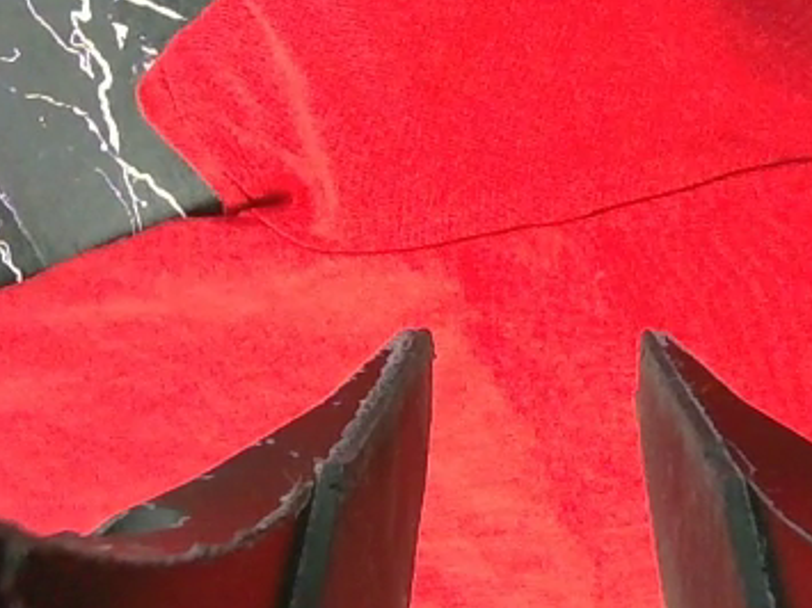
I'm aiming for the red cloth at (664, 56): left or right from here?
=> right
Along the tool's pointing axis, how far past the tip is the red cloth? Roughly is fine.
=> 8 centimetres
